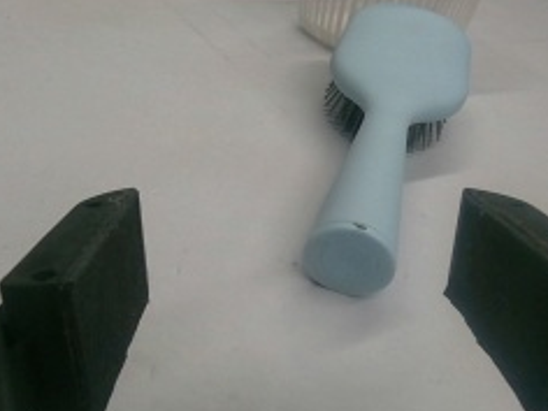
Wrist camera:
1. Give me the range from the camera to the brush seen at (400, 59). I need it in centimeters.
25.1 cm
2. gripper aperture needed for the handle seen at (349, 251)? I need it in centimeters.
2.6 cm
